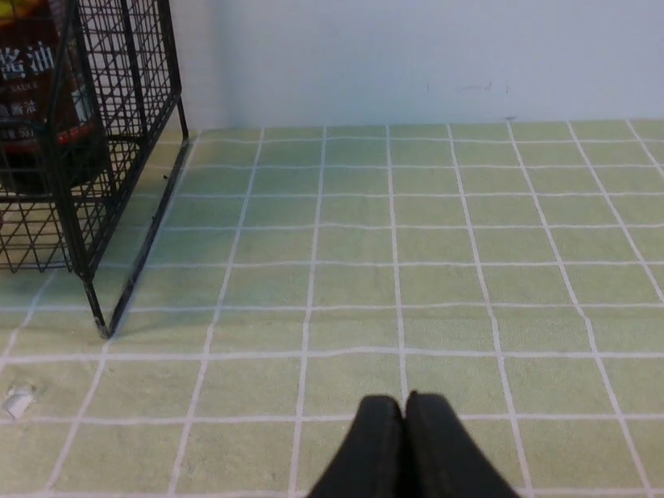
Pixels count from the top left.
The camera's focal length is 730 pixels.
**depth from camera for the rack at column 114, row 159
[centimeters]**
45.8

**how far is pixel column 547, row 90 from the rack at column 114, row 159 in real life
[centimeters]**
33.2

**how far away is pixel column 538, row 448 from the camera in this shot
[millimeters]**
312

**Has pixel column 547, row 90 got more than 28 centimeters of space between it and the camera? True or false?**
true

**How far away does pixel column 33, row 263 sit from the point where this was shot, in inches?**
17.6

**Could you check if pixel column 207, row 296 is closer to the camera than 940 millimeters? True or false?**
true

